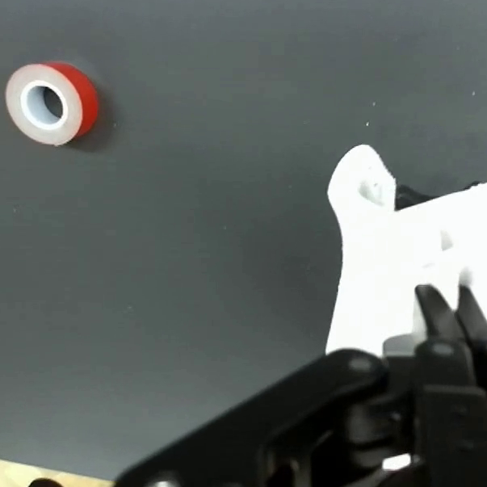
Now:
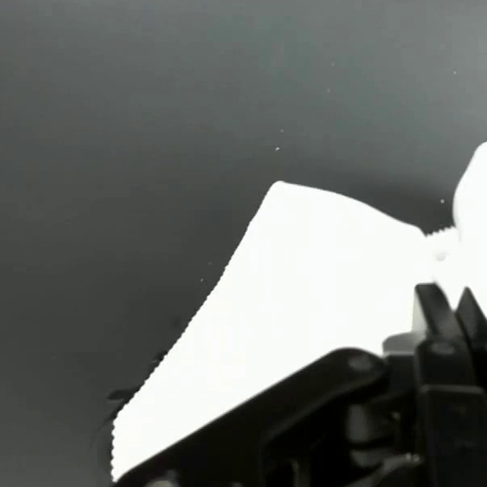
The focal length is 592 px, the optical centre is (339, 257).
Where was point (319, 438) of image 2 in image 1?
on the gripper
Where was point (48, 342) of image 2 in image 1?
[215, 214]
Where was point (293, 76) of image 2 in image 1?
out of view
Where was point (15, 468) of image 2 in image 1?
[203, 340]
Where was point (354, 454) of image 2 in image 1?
on the gripper
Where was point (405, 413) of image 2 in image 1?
on the gripper
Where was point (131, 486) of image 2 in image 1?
on the gripper
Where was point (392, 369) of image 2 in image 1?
on the gripper
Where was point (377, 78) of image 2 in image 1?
out of view
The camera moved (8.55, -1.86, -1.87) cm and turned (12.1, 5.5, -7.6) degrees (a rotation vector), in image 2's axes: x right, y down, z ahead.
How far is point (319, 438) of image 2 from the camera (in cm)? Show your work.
Same point in image 1: it moves with the camera, so can't triangulate
Depth ≈ 11.2 cm
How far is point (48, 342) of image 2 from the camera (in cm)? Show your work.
Same point in image 1: (215, 214)
Lens distortion: small
Corrected for the turn = (215, 214) rotated by (-12.1, -5.5, 7.6) degrees = (152, 319)
Parallax in x = 152 − 48 = 104 px
Pixels from centre = 152 − 339 = -187 px
Depth = (focal length × move right − pixels from centre × move ahead) / parallax = (592 × 8.55 − (-187) × (-1.87)) / 104 = (5061.6 − 349.69) / 104 = 4711.91 / 104 = 45.3 cm
